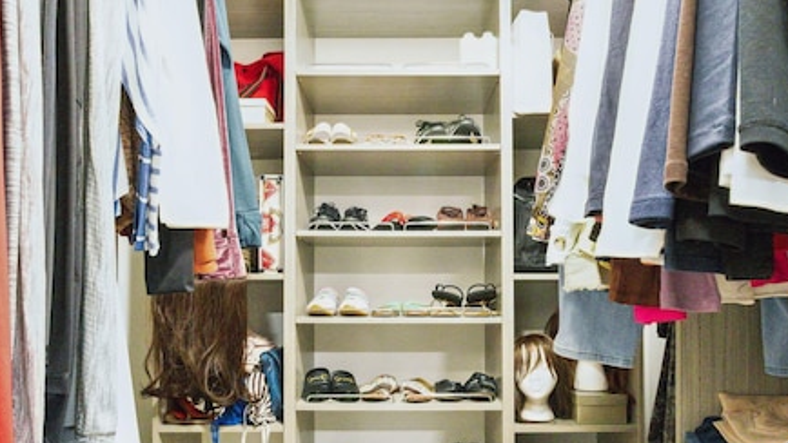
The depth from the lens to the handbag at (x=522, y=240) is 2.16 metres.
